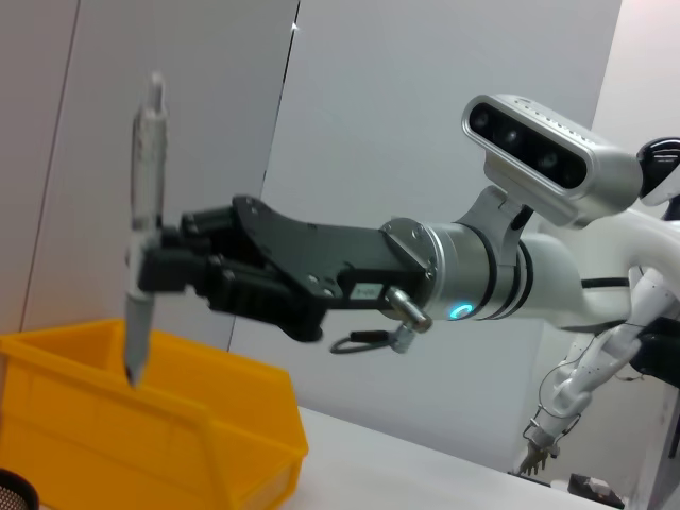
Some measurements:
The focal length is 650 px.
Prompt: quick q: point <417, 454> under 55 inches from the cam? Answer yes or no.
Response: Yes.

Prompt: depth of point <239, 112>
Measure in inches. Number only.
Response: 30.7

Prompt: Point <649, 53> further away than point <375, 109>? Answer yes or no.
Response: Yes.

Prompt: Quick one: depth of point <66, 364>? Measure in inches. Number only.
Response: 18.3

